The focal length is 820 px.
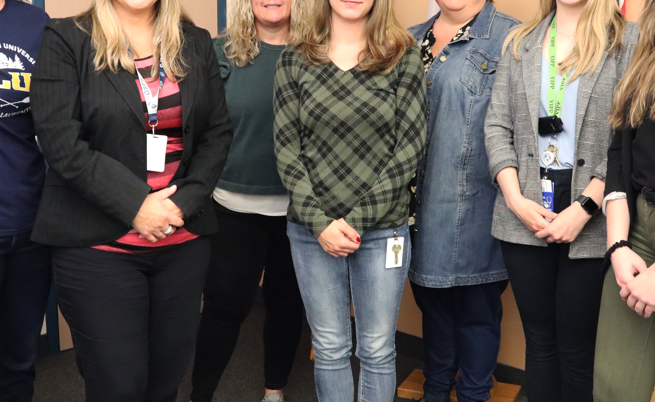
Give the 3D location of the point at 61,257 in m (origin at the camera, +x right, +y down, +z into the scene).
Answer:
(-0.67, 0.14, 2.04)

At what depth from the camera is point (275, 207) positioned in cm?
270

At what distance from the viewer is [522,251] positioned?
2407mm

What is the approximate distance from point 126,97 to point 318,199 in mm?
652

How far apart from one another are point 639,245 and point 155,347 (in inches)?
48.0

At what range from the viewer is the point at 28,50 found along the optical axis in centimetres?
210

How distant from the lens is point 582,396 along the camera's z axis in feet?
7.91

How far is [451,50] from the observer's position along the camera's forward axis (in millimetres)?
2727

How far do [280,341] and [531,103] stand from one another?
1.28m

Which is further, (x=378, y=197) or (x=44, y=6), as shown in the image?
(x=44, y=6)

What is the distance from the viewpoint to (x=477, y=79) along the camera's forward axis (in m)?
2.65

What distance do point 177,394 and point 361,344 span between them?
69 centimetres

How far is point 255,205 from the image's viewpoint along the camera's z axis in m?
2.69

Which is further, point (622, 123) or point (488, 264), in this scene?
point (488, 264)

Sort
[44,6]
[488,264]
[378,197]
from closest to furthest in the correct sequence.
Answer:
1. [378,197]
2. [488,264]
3. [44,6]

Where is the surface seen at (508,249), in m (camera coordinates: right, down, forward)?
(0.53, 0.14, 2.45)

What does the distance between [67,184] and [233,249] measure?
854mm

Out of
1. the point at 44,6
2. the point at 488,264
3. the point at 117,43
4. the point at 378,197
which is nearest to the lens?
the point at 117,43

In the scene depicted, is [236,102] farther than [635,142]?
Yes

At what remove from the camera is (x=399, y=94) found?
7.82 feet

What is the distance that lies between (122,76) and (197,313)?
67cm

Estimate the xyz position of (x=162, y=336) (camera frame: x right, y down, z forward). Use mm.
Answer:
(-429, 349, 2134)

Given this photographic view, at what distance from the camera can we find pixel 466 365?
2941mm
